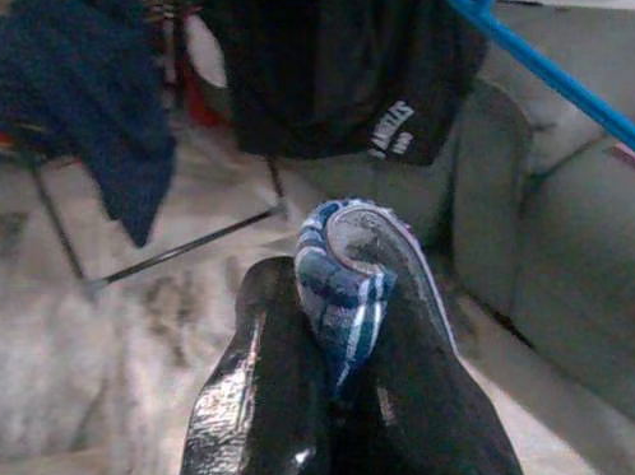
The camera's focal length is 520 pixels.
What's the range from the camera to pixel (86, 473) (m)? Just the number.

0.836

What depth would a depth sensor at the camera report for pixel (585, 397) (m)? Just the number.

0.944

Okay, pixel (328, 126) versus pixel (147, 340): which one's closer to the camera?

pixel (328, 126)

How far apart, point to point, are pixel (585, 397) and pixel (86, 473) (m)? Just the number.

0.885

Is the gap between the camera and pixel (83, 297) smaller than 2 m?

Yes.

Estimate depth: pixel (135, 429). In m, please. Just the number.

0.895

